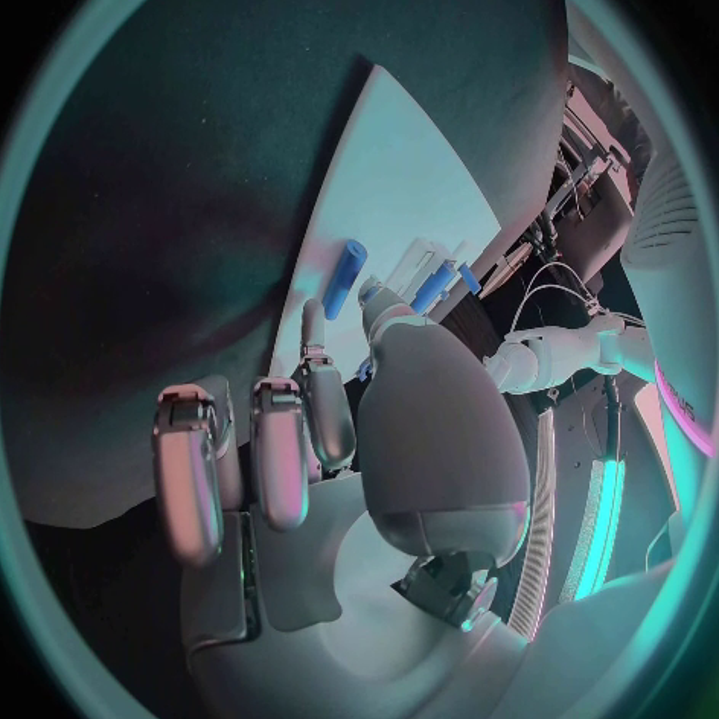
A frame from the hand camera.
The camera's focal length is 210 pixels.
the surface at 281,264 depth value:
10.6 cm.
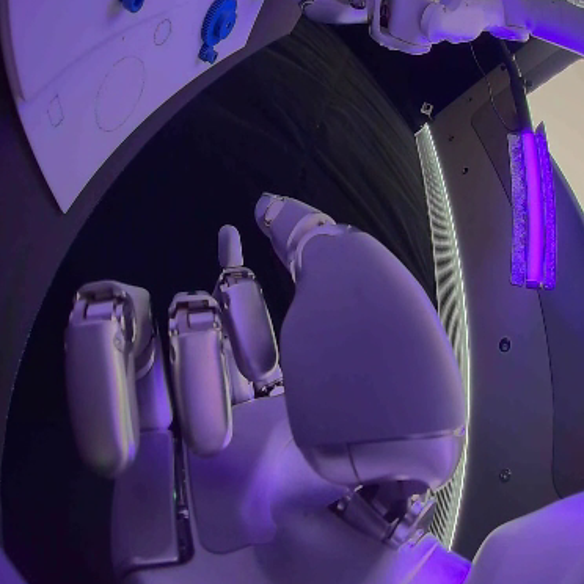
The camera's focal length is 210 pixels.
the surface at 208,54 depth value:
19.3 cm.
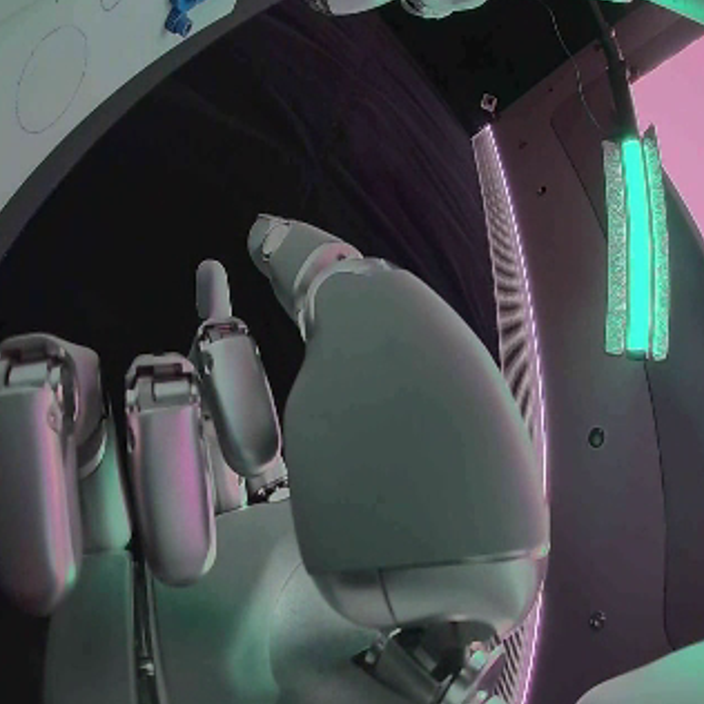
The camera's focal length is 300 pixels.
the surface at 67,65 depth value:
9.5 cm.
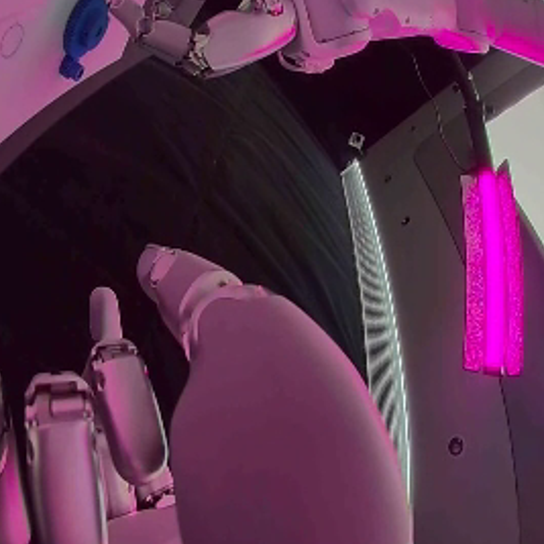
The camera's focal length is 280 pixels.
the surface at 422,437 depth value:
142.4 cm.
